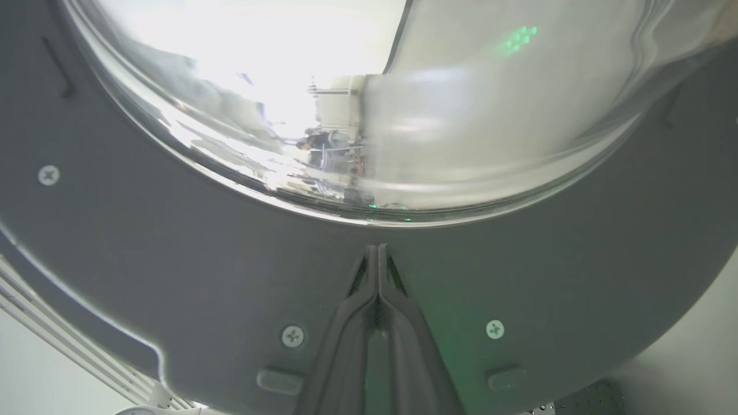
Depth of the surface at (551, 165) from the viewer?
Looking through the camera, the surface at (551, 165) is about 5.8 in away.
Distance of the surface at (405, 248) from the lens?
Along the camera's viewing axis, the surface at (405, 248) is 5.3 in out.
Guess how far the surface at (511, 327) is from the lens.
The camera sees the surface at (511, 327) at a depth of 4.8 in.
Work out how far the surface at (616, 142) is from the camera's viewpoint.
The surface at (616, 142) sits 5.7 in from the camera.
what is distance of the surface at (319, 241) to the camera
The photo places the surface at (319, 241) at a depth of 5.2 in.
i need the depth for the surface at (464, 255)
From the lens, the surface at (464, 255) is about 5.2 in away.
